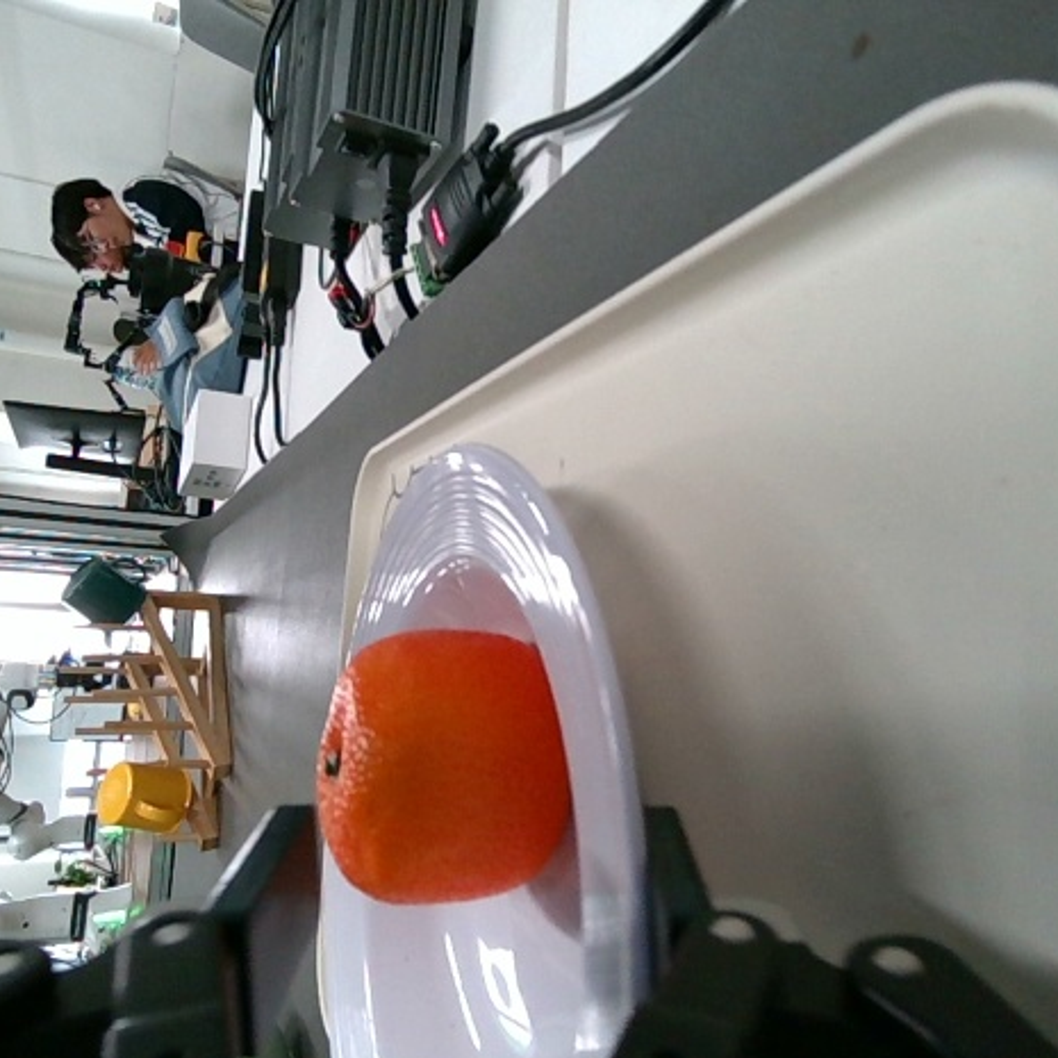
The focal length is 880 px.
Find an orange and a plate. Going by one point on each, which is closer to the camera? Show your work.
Orange: at (444, 797), depth ≈ 19.9 cm
Plate: at (503, 990), depth ≈ 24.5 cm
Comparison: 19.9 < 24.5
Answer: orange
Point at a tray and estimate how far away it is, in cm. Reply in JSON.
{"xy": [854, 456], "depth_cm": 15.5}
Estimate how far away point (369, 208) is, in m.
0.495
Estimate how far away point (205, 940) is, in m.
0.113
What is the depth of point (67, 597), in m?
1.005
